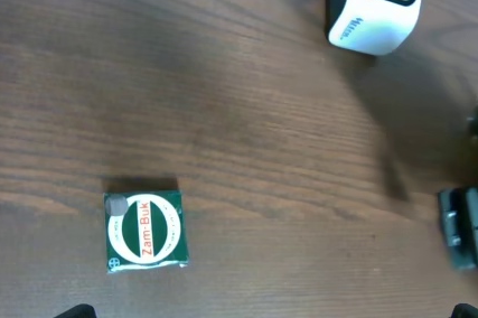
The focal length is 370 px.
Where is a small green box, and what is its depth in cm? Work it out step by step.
Location: (143, 214)
Edge pixels: (107, 233), (185, 229)
Apparent size = √((185 − 107)² + (233 − 229)²) = 78 px
True size ≈ 6.0 cm
Depth = focal length × true size / apparent size = 370 × 6.0 / 78 = 28.5 cm
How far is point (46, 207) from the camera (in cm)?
29.3
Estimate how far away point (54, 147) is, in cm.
30.3
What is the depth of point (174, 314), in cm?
31.4
